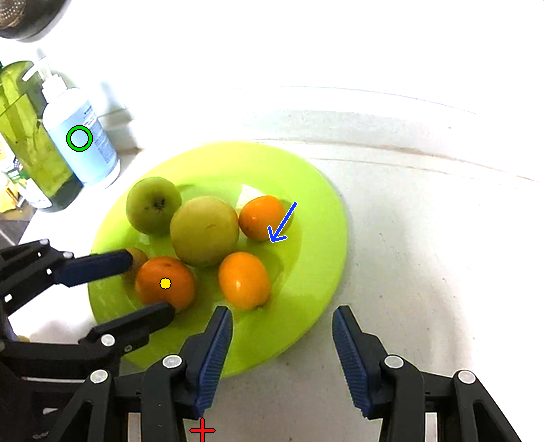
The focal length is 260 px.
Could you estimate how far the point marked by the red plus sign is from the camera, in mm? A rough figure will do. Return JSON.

{"value_mm": 123}

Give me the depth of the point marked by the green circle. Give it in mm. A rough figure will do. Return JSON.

{"value_mm": 217}

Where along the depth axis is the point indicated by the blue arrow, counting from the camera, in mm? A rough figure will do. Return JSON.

{"value_mm": 198}

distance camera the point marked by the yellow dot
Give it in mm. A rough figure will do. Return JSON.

{"value_mm": 152}

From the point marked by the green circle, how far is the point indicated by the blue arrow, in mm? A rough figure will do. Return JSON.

{"value_mm": 240}

